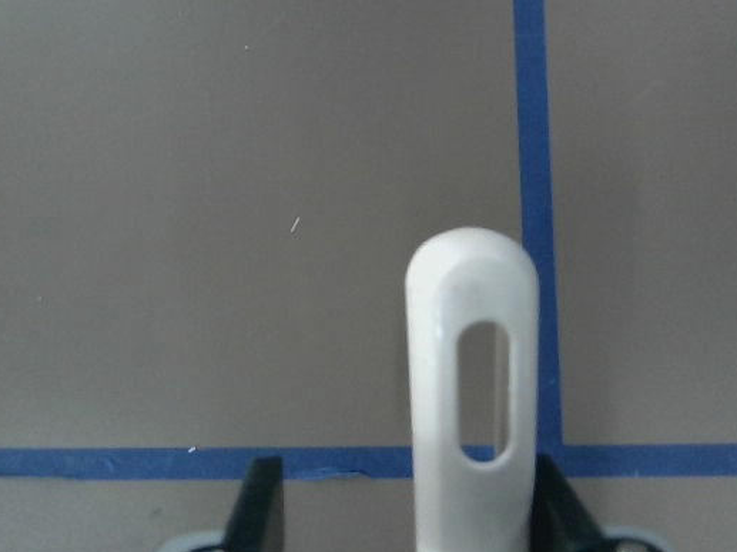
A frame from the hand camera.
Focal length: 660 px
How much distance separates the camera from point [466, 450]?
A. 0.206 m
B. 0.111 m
A. 0.206 m
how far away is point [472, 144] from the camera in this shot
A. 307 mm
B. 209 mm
B. 209 mm
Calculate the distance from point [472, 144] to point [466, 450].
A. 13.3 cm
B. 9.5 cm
B. 9.5 cm
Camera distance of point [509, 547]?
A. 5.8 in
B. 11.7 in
A. 5.8 in
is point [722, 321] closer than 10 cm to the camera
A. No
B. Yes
A. No
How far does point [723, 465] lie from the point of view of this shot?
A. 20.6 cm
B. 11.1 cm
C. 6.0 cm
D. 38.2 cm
A. 20.6 cm
